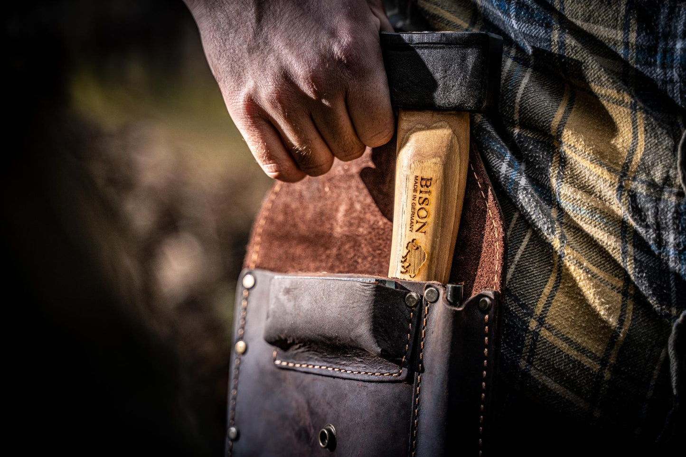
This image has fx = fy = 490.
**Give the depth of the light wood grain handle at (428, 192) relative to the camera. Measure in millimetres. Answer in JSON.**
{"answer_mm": 271}

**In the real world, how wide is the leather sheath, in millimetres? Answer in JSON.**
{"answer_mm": 159}

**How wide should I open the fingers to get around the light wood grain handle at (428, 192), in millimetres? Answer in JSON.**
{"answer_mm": 39}

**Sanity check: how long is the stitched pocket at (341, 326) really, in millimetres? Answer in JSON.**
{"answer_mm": 87}

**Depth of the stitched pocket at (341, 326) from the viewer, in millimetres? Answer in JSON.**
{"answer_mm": 284}

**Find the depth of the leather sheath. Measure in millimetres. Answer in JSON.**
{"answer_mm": 274}

